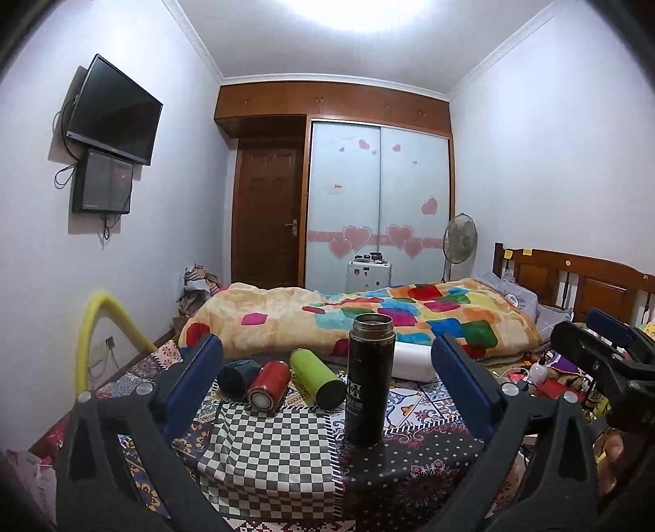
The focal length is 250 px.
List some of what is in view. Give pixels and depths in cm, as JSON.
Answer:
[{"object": "cup", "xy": [369, 381], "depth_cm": 29.9}]

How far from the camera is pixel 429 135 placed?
2.262m

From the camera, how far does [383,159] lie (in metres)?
2.298

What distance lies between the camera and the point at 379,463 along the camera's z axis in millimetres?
268

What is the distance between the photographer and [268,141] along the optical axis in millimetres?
2816

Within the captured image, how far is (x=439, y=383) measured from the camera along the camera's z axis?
484 millimetres

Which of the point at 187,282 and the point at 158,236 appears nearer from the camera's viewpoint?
the point at 158,236

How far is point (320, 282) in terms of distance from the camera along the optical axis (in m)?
2.438

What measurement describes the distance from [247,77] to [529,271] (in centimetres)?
309.0

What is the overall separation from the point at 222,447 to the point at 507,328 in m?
1.143

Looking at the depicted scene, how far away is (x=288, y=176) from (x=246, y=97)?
1.099m

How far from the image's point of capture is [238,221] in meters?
2.928

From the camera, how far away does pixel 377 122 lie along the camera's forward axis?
221.4 centimetres

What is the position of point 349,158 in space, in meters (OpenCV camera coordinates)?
(0.211, -1.028, 2.299)

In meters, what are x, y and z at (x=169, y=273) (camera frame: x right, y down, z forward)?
(-1.232, 0.077, 1.686)

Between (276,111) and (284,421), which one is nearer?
(284,421)

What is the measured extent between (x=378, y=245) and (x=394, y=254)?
0.590 ft

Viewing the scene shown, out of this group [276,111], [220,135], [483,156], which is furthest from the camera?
[220,135]
